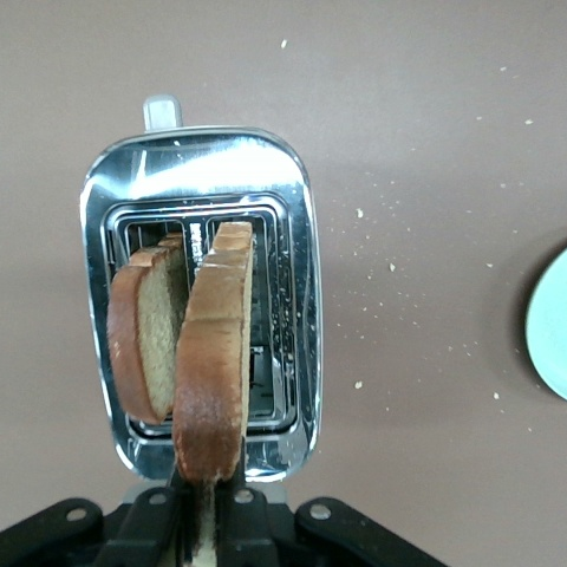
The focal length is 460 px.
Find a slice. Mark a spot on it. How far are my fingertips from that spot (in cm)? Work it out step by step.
Where the fingertips would meet: at (211, 461), depth ~ 16.4 cm
Slice: at (148, 288), depth ~ 27.5 cm
Ahead = object depth - fingertip depth = 27.5 - 16.4 = 11.1 cm
Right of the fingertips ~ -4.5 cm
Down from the fingertips ~ -6.2 cm
Total distance = sqrt(ahead**2 + right**2 + down**2) = sqrt(11.1**2 + (-4.5)**2 + (-6.2)**2) = 13.5 cm
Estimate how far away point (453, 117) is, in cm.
44.3
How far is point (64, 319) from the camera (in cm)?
49.4
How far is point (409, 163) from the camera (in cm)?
45.3
